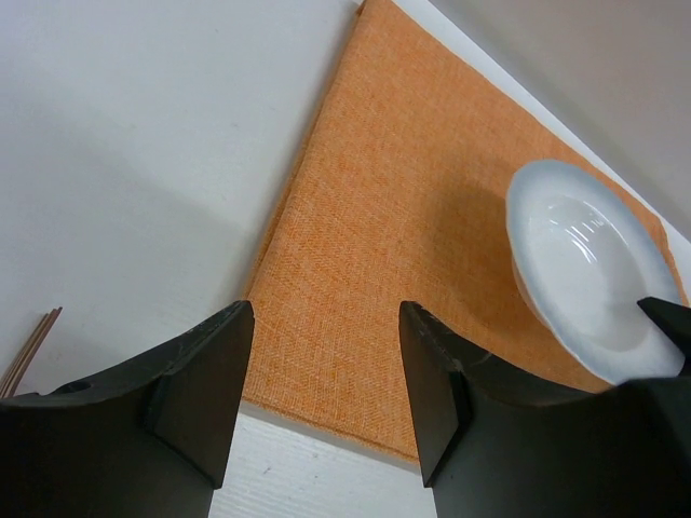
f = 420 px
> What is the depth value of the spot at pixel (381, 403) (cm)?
25.1 centimeters
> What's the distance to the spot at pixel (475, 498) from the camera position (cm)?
7.5 centimeters
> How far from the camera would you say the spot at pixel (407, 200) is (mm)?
324 millimeters
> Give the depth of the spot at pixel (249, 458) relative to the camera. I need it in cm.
21.7 centimeters
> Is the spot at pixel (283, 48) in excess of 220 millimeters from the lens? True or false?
true
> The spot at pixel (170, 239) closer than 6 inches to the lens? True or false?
false
